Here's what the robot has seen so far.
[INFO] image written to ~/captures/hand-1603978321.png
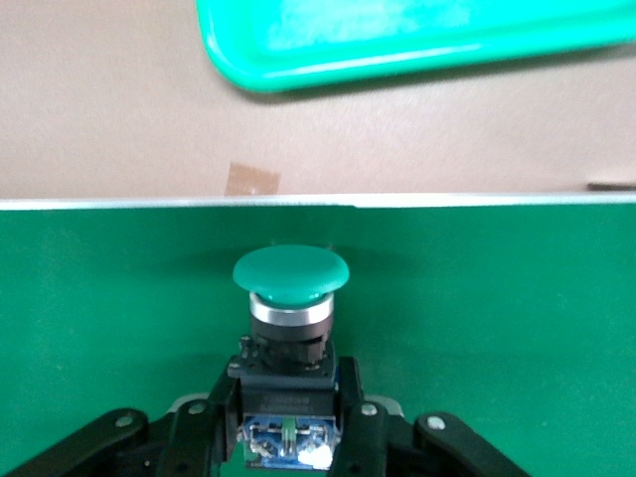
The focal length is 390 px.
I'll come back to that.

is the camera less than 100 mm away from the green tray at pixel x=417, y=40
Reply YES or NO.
NO
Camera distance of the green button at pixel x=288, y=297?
approximately 126 mm
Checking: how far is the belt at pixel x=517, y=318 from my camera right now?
approximately 156 mm
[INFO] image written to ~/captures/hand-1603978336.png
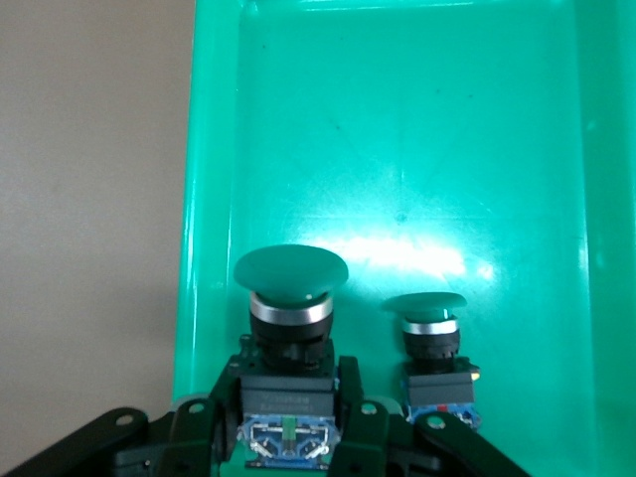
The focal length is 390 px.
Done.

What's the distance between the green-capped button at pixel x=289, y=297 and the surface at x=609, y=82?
approximately 224 mm
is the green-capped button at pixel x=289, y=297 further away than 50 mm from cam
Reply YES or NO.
YES
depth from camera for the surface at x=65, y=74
approximately 263 mm
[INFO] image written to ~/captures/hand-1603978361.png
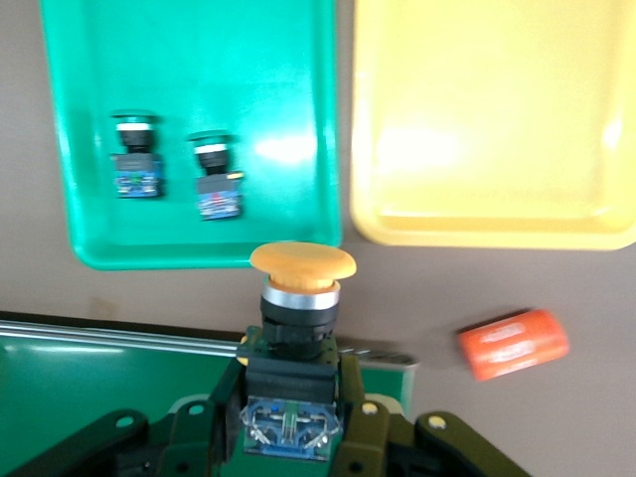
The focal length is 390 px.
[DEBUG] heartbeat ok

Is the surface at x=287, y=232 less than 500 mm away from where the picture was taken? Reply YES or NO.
YES
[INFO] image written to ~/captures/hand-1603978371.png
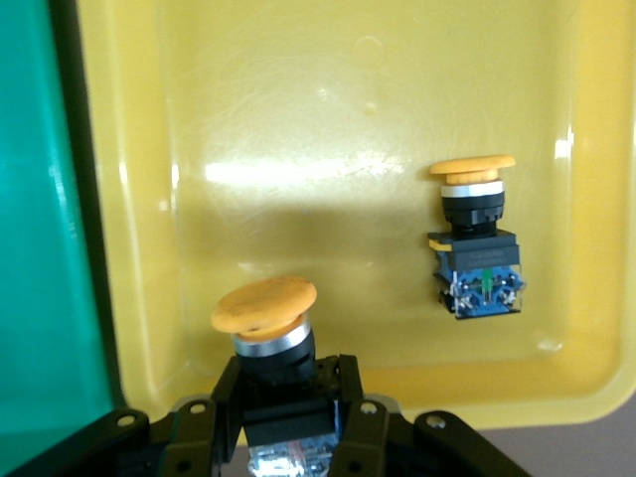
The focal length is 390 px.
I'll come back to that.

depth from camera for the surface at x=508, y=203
approximately 211 mm
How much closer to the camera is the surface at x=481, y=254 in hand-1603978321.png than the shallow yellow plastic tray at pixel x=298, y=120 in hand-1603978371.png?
51 mm
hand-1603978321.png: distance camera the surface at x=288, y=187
approximately 220 mm
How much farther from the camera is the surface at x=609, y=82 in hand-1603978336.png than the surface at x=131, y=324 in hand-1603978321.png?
56 mm
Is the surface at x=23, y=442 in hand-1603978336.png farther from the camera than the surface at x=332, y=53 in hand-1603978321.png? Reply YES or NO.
YES
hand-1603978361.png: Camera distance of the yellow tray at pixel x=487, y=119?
approximately 350 mm
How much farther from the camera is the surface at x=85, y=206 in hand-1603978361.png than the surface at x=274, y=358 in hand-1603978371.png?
235 mm
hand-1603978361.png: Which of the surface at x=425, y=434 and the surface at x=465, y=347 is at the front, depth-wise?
the surface at x=425, y=434
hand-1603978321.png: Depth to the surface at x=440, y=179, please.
approximately 217 mm
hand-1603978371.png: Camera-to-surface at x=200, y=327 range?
approximately 214 mm
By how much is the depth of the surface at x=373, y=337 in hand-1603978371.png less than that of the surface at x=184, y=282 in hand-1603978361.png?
169 mm
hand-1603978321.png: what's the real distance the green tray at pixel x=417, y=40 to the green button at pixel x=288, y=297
approximately 151 mm
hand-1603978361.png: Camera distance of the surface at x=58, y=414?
approximately 330 mm
